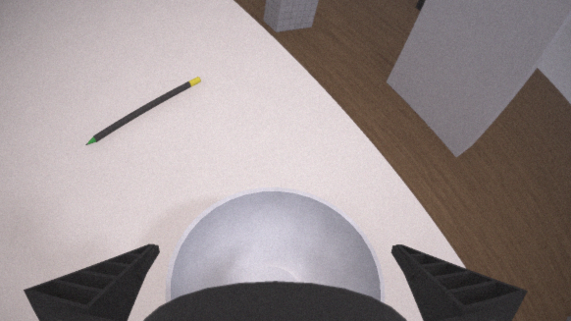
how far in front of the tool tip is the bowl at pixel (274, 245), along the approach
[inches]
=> 3.2
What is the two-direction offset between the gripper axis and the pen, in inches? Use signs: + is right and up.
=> -5.3, +1.8
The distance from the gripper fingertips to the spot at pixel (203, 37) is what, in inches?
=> 13.5
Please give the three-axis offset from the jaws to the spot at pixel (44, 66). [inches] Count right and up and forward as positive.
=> -12.9, +4.7, +9.0
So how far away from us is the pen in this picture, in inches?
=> 10.7
